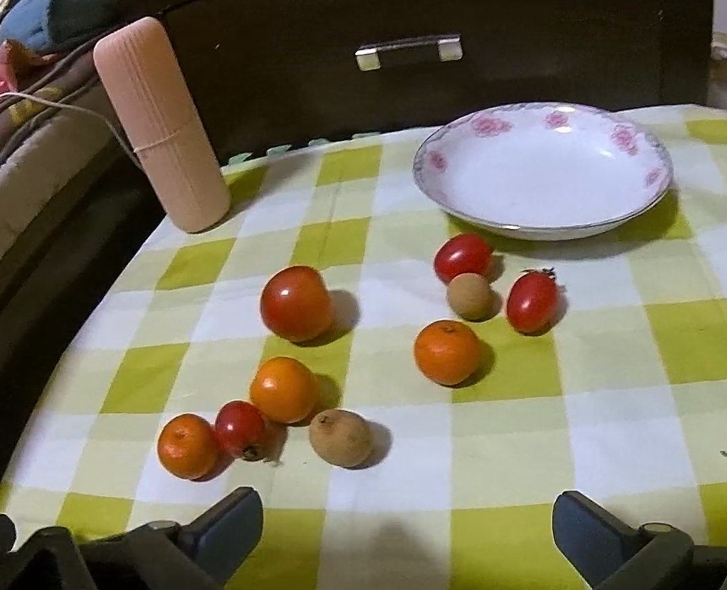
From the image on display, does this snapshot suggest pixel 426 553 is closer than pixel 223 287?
Yes

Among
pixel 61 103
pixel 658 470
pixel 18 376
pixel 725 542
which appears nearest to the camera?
pixel 725 542

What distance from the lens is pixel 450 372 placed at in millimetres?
241

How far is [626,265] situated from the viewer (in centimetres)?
28.2

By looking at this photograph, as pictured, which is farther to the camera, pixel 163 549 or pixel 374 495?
pixel 374 495

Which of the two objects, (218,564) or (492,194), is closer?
(218,564)

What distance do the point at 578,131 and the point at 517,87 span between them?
0.081 metres

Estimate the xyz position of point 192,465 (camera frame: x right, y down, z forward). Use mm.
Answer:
(-87, 82, 232)

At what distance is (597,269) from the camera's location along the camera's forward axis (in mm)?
285

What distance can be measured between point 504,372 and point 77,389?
0.283m

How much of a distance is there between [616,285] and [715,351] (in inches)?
2.86

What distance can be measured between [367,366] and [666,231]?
218mm

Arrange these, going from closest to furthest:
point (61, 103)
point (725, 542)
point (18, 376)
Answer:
point (725, 542) → point (18, 376) → point (61, 103)

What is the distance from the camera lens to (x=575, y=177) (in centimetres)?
34.9

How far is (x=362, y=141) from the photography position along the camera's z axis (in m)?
0.472

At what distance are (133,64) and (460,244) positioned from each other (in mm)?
269

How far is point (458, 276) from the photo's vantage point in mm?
280

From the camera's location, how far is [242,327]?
32.1cm

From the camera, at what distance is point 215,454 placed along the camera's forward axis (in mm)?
239

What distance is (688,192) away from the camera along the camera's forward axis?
0.312 metres

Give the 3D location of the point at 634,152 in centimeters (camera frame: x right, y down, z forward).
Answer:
(19.9, -11.6, 33.3)

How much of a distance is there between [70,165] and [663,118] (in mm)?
538

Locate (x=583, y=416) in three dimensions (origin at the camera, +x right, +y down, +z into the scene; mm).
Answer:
(104, 56, 219)
